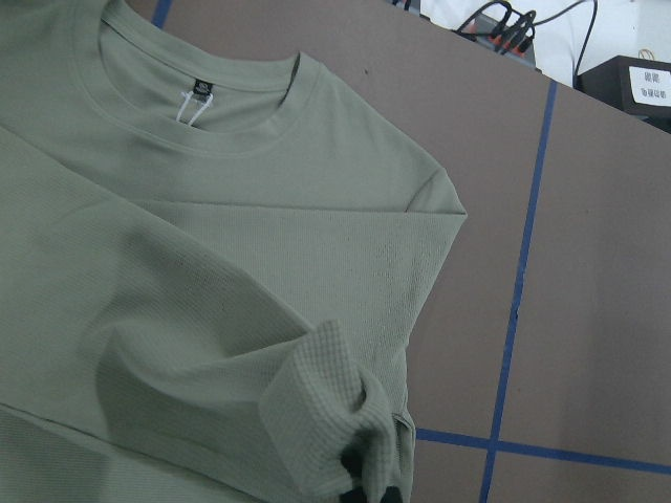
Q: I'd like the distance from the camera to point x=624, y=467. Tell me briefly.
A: The scene depth at point x=624, y=467 is 53.7 centimetres.
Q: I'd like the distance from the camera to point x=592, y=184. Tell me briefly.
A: The scene depth at point x=592, y=184 is 55.1 centimetres.
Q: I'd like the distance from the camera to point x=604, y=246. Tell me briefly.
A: The scene depth at point x=604, y=246 is 55.0 centimetres.
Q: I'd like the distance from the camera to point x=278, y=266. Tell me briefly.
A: The scene depth at point x=278, y=266 is 41.4 centimetres.
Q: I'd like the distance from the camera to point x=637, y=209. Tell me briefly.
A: The scene depth at point x=637, y=209 is 57.4 centimetres.
